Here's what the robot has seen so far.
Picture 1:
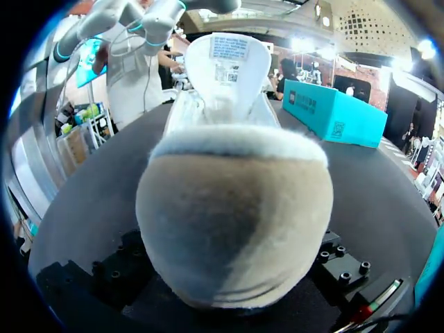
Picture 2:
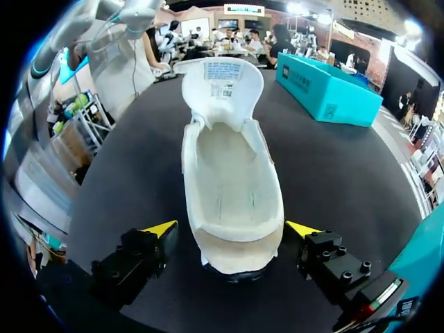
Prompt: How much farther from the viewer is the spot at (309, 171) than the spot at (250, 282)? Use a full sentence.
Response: Relative to the camera, the spot at (309, 171) is deeper than the spot at (250, 282) by 10.0 centimeters.

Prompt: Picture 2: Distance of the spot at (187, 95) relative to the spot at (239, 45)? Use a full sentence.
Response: Going straight from the spot at (239, 45) to the spot at (187, 95) covers 260.5 centimeters.

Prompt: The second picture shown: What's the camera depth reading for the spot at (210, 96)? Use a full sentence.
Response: The picture puts the spot at (210, 96) at a depth of 14.3 centimeters.

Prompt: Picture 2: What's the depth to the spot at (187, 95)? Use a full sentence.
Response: The spot at (187, 95) lies at roughly 12.1 centimeters from the camera.

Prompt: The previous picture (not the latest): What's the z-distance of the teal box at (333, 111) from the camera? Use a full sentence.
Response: From the lens, the teal box at (333, 111) is about 27.6 centimeters away.

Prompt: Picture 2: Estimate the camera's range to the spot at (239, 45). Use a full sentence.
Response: As far as I can tell, the spot at (239, 45) is 176.5 centimeters from the camera.

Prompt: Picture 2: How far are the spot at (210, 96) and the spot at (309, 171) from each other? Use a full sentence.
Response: The 3D distance between the spot at (210, 96) and the spot at (309, 171) comes to 20.7 centimeters.

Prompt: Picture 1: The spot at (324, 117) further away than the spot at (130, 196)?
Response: yes

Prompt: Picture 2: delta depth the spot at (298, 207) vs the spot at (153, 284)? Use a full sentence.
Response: The front-to-back separation from the spot at (153, 284) back to the spot at (298, 207) is 6.8 centimeters.

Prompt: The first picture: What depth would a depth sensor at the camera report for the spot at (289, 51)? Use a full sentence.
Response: In camera coordinates, the spot at (289, 51) has a depth of 342.3 centimeters.

